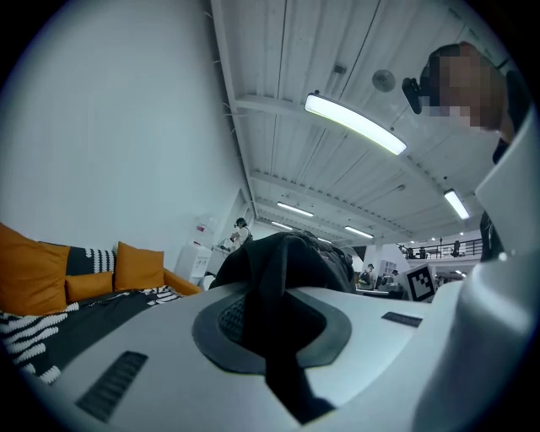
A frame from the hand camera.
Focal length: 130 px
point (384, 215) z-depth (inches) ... 112.9
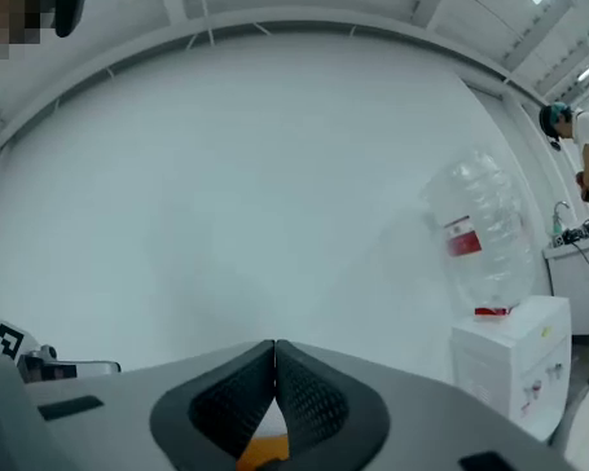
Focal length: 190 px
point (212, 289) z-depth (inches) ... 22.8
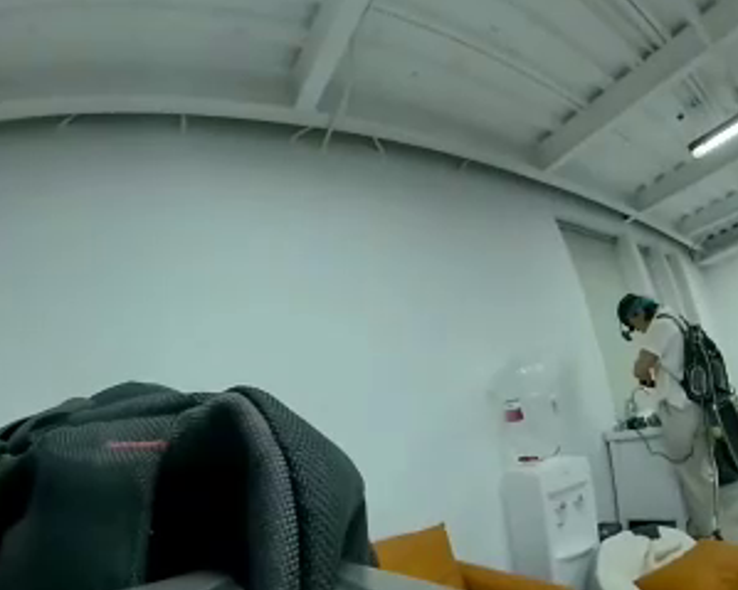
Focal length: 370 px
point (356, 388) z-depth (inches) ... 62.2
